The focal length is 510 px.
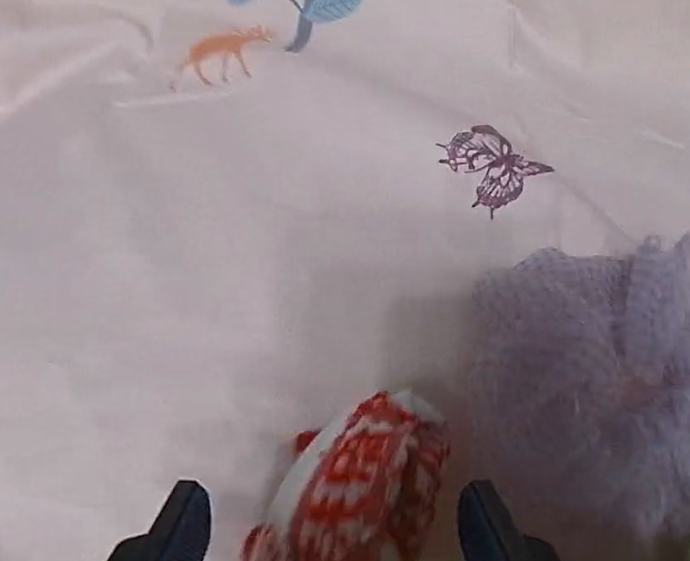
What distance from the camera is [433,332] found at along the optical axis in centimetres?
18.2

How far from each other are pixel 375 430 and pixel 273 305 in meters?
0.090

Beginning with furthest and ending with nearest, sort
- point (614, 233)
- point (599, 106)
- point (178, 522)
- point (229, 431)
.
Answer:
point (599, 106), point (614, 233), point (229, 431), point (178, 522)

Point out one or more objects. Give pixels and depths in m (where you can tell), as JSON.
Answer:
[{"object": "rolled red-and-white knit sock", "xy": [352, 510], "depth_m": 0.099}, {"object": "purple mesh puff", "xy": [632, 368]}, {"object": "pink tablecloth", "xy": [256, 235], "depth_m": 0.213}]

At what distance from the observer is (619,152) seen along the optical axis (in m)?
0.244

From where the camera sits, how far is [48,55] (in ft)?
1.039

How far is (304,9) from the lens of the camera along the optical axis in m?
0.315

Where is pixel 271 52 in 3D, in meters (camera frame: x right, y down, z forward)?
(-0.043, -0.139, 0.287)

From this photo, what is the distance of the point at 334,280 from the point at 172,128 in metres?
0.137

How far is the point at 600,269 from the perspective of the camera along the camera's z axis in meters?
0.158

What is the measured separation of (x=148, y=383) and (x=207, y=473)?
4.2cm

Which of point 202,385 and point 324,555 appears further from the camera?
point 202,385

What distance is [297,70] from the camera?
27.3 cm

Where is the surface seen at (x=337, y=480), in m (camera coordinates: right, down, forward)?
(-0.002, 0.043, 0.104)

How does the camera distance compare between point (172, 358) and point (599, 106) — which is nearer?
point (172, 358)

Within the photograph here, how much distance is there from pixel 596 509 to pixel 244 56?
0.948 feet

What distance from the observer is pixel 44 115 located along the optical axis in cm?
29.0

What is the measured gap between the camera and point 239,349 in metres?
0.183
